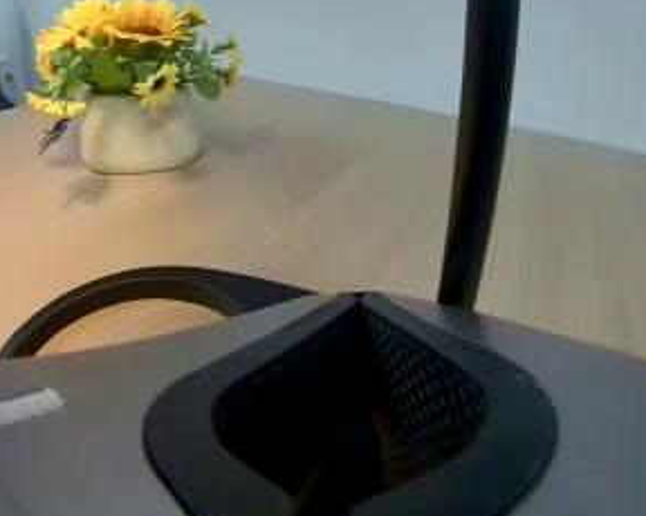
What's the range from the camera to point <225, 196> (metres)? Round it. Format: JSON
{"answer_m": 0.28}
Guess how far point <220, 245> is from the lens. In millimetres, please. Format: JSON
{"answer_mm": 232}
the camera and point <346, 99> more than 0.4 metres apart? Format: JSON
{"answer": true}
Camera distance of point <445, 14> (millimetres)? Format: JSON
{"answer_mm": 411}
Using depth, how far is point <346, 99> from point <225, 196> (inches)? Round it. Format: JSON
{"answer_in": 14}
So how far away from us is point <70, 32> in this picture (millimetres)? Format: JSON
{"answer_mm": 224}
